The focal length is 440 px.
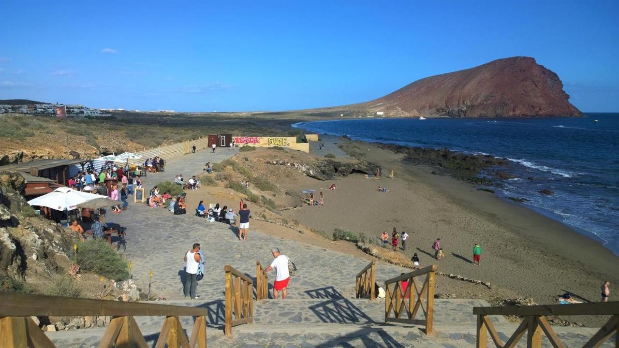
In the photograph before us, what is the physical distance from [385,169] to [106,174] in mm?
29477

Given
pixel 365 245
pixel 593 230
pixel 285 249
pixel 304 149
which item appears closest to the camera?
pixel 285 249

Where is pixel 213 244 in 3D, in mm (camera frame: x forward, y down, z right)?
(13531, 2179, -2973)

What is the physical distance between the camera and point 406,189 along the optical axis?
34.1 m

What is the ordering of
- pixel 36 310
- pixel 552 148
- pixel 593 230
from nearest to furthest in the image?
pixel 36 310 < pixel 593 230 < pixel 552 148

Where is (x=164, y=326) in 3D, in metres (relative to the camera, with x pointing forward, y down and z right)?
(3.26, 1.13, -1.08)

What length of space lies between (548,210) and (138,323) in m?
28.2

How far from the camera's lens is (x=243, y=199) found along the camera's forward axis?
22547 millimetres

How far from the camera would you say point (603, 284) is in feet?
48.2

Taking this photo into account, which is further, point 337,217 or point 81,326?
point 337,217

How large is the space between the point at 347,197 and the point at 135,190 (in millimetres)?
15139

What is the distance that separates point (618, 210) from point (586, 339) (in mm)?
27958

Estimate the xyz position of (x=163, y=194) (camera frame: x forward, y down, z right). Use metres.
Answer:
(20.31, 0.93, -6.78)

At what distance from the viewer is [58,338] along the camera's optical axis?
555 cm

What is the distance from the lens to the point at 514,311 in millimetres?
3746

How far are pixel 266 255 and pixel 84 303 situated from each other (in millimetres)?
10848

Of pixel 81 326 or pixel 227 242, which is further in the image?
pixel 227 242

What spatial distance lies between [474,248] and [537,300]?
3618 mm

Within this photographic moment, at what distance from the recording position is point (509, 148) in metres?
73.6

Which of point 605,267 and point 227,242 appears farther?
point 605,267

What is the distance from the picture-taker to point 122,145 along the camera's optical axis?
37.7 metres

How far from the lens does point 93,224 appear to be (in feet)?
40.8

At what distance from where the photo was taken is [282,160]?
37.1m
